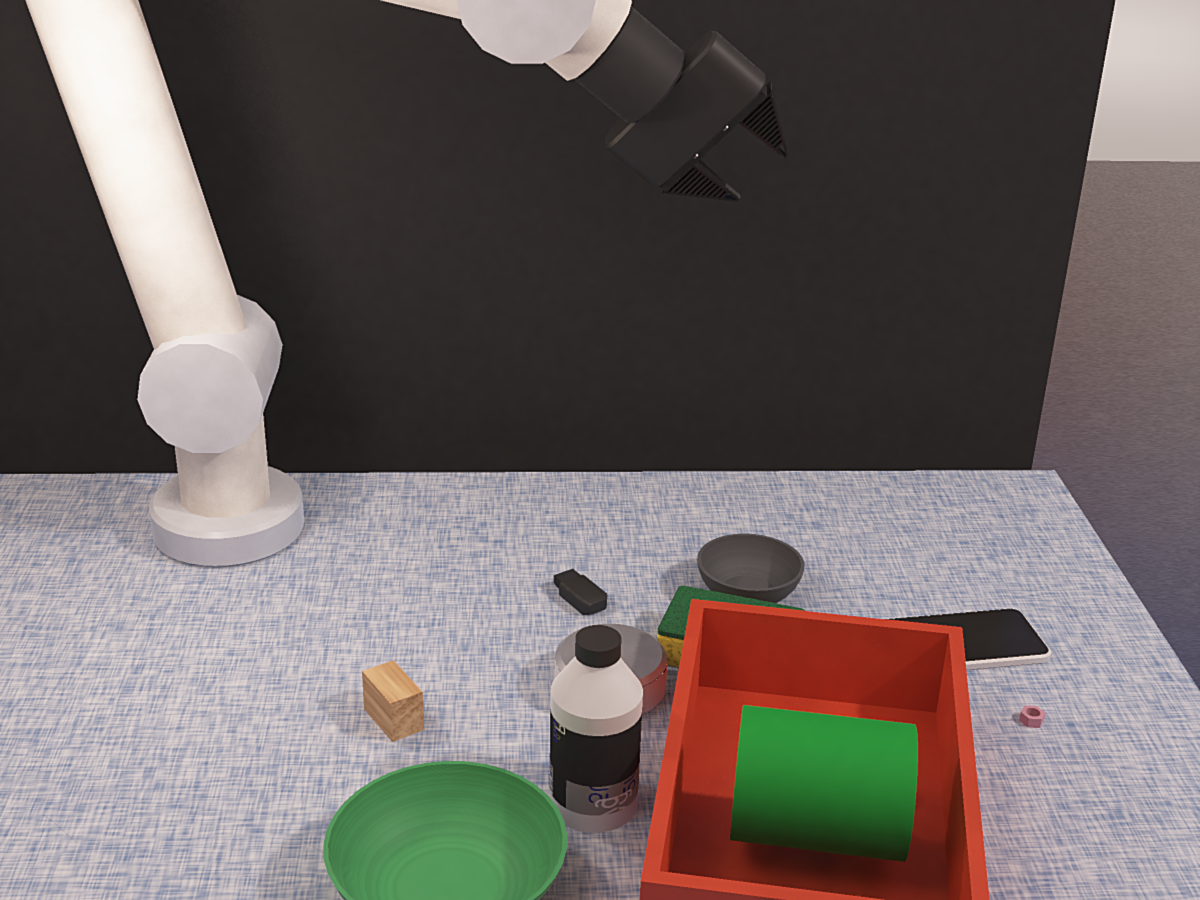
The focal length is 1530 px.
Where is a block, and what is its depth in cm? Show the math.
Position in the image: (393, 700)
Edge pixels: (381, 665), (405, 736)
Apparent size = √((405 − 381)² + (736 − 665)²) = 75 px
True size ≈ 5.5 cm
Distance = focal length × true size ÷ apparent size = 1530 × 5.5 ÷ 75 = 112.2 cm
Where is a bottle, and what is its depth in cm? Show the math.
Position in the image: (595, 734)
Edge pixels: (550, 727), (640, 730)
Apparent size = √((640 − 550)² + (730 − 727)²) = 90 px
True size ≈ 5.9 cm
Distance = focal length × true size ÷ apparent size = 1530 × 5.9 ÷ 90 = 100.3 cm
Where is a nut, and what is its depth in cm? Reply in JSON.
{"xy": [1032, 716], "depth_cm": 114.0}
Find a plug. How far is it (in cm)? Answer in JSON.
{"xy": [580, 592], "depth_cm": 126.0}
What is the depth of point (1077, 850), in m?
1.03
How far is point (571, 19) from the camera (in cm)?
109.4
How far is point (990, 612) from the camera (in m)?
1.26
